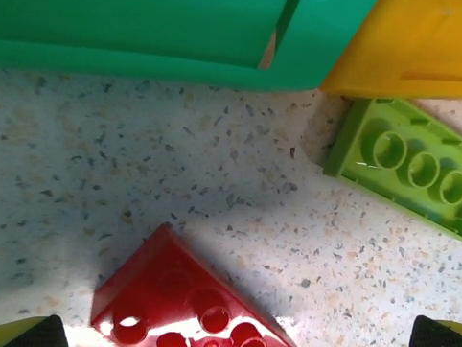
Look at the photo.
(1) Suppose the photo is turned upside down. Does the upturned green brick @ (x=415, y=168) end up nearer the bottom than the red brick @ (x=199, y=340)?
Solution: Yes.
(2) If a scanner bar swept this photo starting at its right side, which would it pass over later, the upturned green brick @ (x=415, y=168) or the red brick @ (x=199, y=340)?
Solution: The red brick.
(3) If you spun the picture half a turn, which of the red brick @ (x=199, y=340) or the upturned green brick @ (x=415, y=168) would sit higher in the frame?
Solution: The red brick.
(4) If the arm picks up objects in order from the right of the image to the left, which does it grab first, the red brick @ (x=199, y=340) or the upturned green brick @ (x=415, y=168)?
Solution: The upturned green brick.
